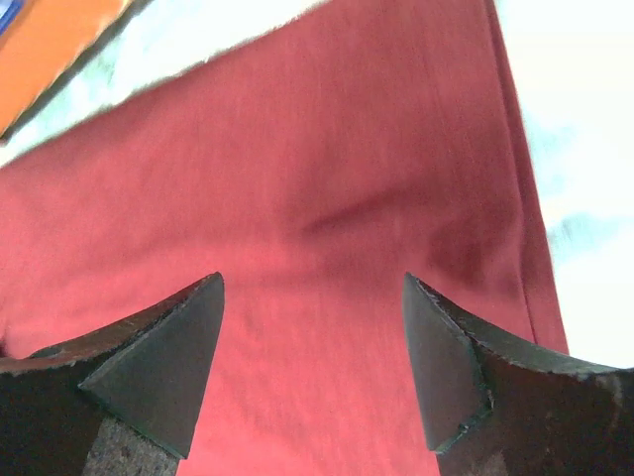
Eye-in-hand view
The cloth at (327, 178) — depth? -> 16.5 centimeters
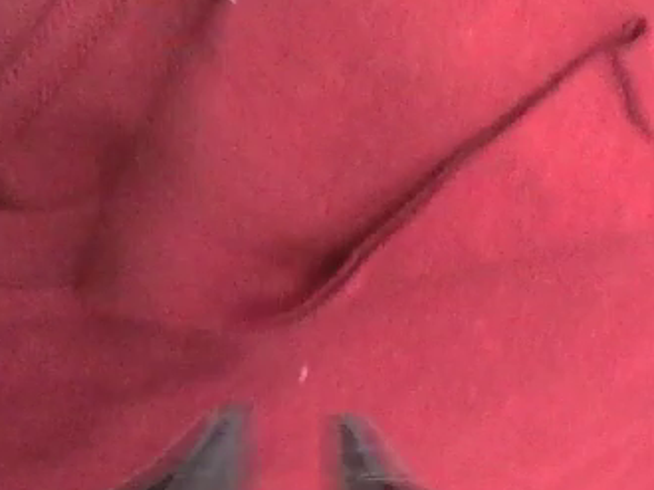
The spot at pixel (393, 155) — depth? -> 20.8 centimeters
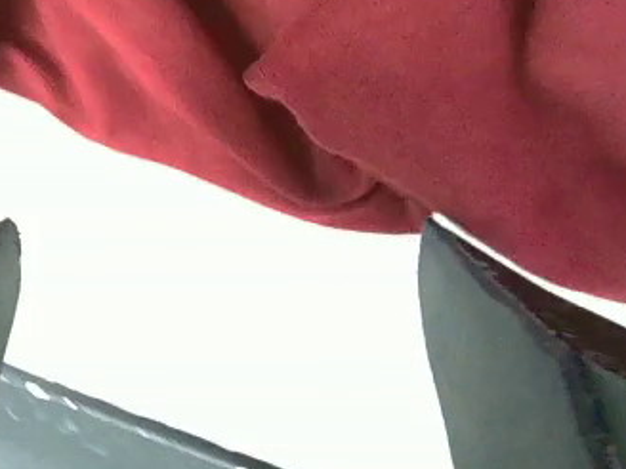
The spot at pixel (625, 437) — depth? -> 7.3 centimeters
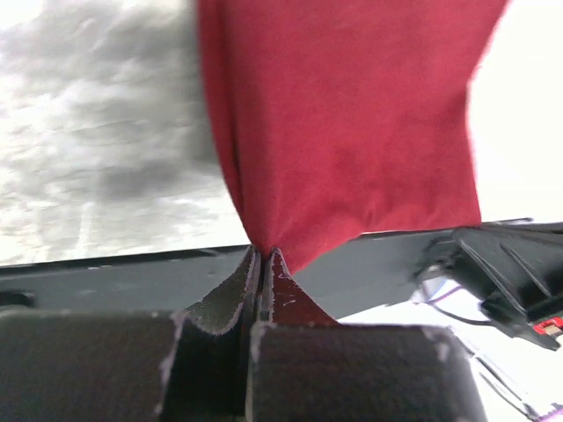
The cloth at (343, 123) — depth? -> 22.2 centimeters
